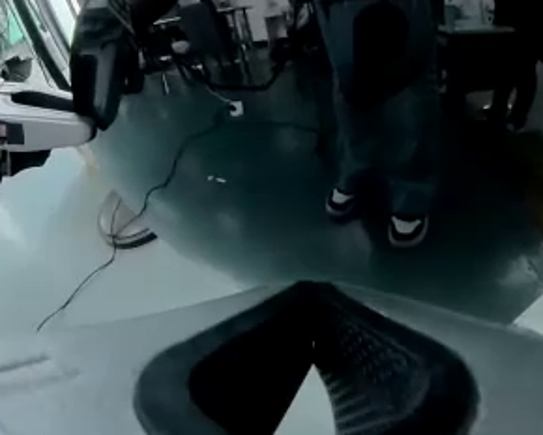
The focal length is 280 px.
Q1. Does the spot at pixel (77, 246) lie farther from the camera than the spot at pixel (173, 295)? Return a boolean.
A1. True

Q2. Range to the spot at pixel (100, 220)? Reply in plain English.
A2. 107.6 centimetres or so.

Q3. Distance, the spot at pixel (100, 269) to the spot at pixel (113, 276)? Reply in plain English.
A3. Looks like 8.0 centimetres.

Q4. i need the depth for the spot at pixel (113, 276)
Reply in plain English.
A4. 93.1 centimetres.

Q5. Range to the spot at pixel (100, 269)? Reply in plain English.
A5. Roughly 96.5 centimetres from the viewpoint.

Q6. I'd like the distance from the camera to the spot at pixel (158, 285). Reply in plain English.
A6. That's 86.1 centimetres.

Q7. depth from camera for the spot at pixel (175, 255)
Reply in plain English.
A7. Somewhere near 90.4 centimetres.

